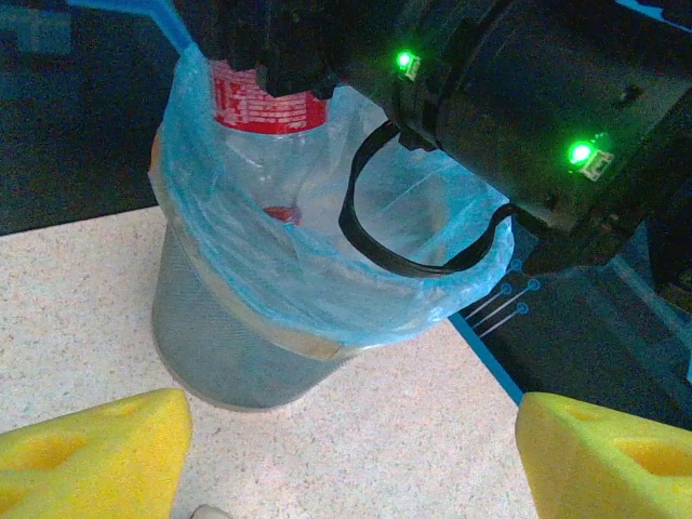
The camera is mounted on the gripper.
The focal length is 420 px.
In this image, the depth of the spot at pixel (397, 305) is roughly 0.239 m.
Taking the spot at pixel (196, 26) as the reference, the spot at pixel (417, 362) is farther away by 0.434 m.
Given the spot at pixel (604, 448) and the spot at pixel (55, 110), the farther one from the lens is the spot at pixel (55, 110).
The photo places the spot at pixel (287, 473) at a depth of 0.421 m.
